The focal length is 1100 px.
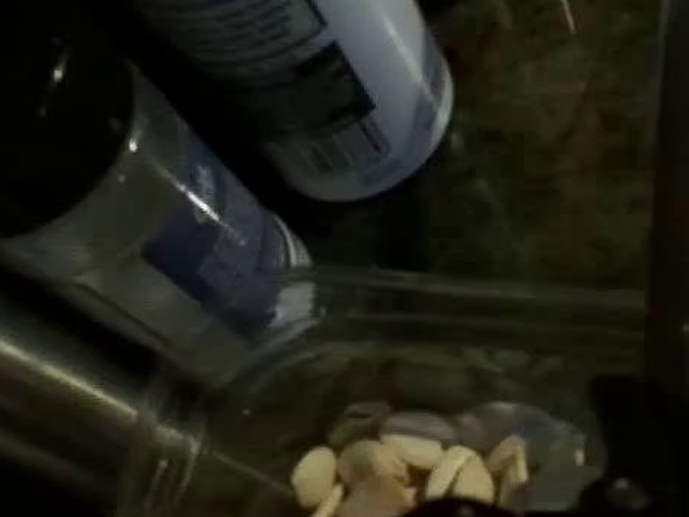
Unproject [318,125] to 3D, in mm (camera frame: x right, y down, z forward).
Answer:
(-5, -29, 246)

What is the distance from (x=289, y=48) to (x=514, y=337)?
7.9 cm

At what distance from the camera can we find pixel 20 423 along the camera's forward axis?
21.0 cm

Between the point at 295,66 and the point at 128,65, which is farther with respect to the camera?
the point at 295,66

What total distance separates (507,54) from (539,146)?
0.095 ft

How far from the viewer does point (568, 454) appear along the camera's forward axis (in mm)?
225

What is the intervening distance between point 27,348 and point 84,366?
0.02 m

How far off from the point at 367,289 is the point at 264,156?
0.04 m

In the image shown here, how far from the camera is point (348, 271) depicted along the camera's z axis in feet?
0.87

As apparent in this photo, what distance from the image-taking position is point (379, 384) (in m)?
0.25

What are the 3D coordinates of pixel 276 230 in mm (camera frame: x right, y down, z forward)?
(-15, -6, 254)

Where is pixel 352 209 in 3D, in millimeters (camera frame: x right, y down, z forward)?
(2, -12, 279)

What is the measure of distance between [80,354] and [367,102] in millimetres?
82

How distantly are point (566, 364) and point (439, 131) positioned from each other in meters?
0.07

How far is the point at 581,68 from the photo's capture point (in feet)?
0.89

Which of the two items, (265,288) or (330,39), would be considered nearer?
(330,39)

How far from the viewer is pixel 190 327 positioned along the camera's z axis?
0.24 m

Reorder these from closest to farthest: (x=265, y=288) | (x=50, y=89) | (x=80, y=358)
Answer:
1. (x=50, y=89)
2. (x=80, y=358)
3. (x=265, y=288)

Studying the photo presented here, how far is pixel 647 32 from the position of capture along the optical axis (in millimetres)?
270

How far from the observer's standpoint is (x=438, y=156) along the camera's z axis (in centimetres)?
27.7

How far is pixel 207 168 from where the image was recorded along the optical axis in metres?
0.23

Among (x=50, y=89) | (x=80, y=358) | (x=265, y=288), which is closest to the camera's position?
(x=50, y=89)

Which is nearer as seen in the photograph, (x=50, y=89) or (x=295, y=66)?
(x=50, y=89)
